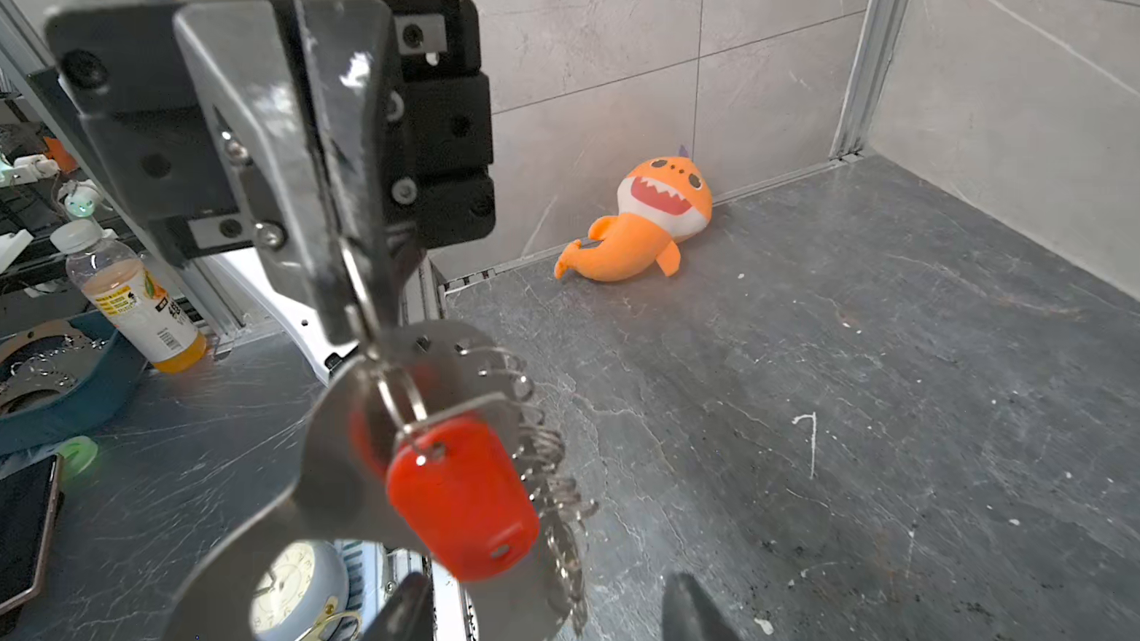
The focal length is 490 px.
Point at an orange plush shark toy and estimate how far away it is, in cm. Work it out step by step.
Pixel: (643, 224)
Opposite edges: (603, 282), (698, 168)
Span in the image = √((698 − 603)² + (282 − 168)²) = 148 px
Actual span ≈ 18.8 cm
Depth = focal length × actual span ÷ span in the image = 490 × 18.8 ÷ 148 = 62.2 cm
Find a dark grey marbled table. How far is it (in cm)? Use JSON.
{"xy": [941, 406], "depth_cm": 46.1}
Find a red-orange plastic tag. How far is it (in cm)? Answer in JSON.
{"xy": [460, 496], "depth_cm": 8.6}
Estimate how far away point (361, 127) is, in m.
0.097
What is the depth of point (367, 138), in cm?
9.6
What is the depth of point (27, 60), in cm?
47.8
